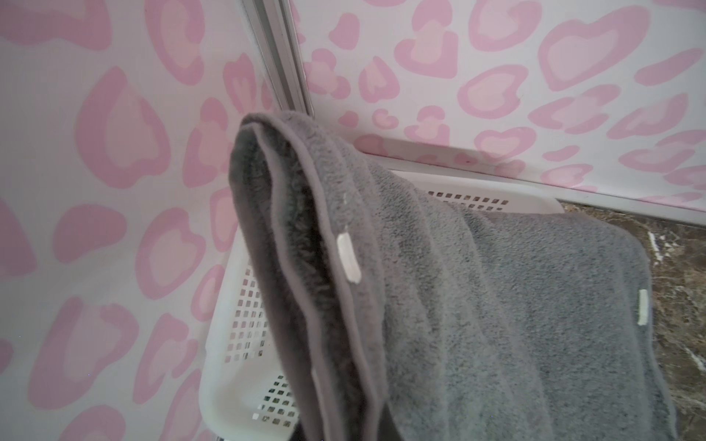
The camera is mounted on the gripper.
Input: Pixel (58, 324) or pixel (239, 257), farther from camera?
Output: pixel (239, 257)
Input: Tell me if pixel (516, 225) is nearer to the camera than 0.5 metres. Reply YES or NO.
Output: YES
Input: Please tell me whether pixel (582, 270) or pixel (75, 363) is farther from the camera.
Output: pixel (582, 270)
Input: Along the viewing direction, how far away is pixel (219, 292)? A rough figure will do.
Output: 0.27 metres
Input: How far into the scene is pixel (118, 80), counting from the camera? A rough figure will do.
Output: 0.15 metres
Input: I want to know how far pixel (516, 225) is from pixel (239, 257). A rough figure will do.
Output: 0.28 metres
